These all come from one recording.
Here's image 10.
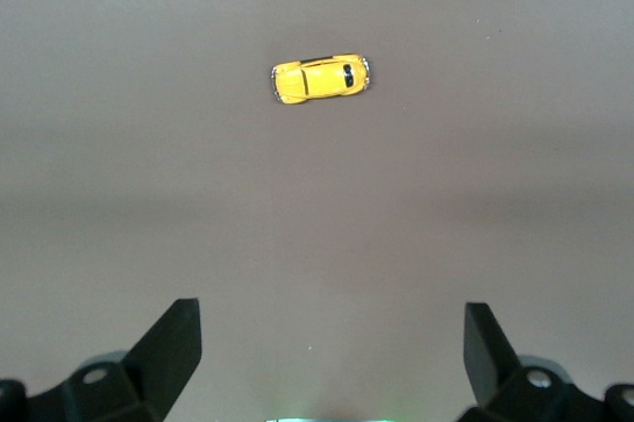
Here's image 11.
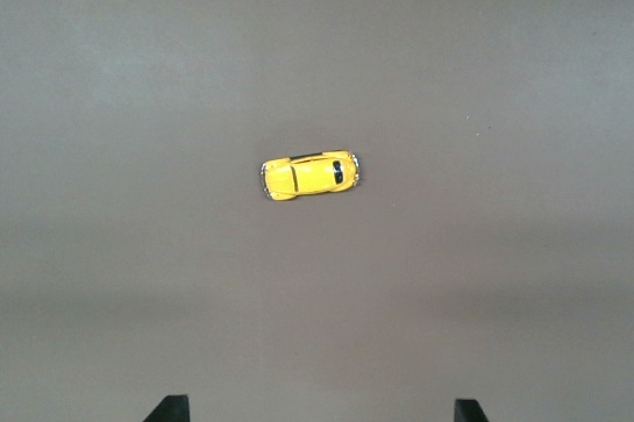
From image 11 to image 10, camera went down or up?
down
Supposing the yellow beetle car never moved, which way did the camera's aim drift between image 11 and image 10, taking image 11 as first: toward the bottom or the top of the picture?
the bottom
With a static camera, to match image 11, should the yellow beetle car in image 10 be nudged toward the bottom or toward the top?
toward the bottom
